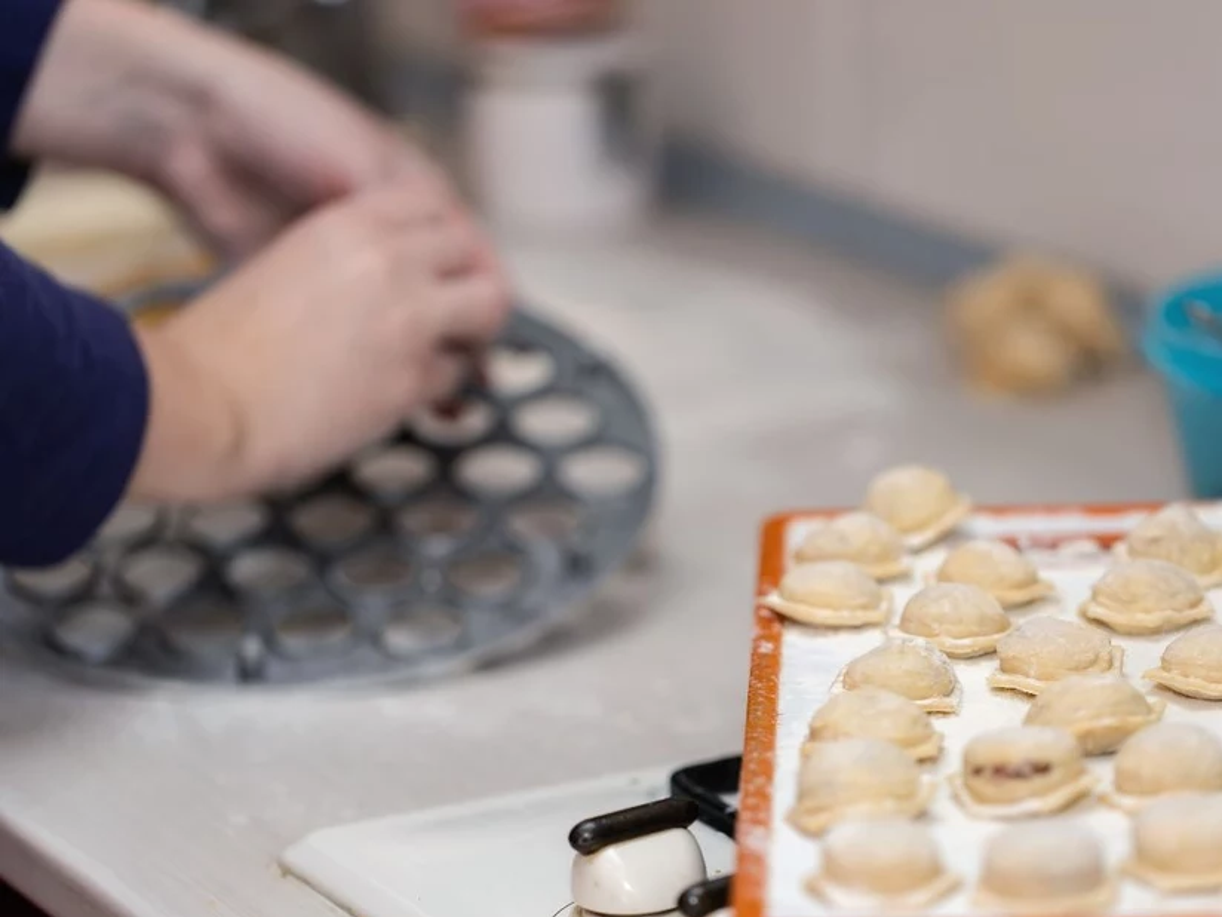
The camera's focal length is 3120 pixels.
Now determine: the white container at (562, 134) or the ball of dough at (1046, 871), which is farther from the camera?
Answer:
white container
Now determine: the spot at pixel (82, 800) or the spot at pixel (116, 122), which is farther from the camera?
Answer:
spot at pixel (116, 122)
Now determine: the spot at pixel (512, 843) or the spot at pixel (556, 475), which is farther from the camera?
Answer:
spot at pixel (556, 475)
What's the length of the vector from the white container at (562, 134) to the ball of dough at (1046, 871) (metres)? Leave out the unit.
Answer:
1.09
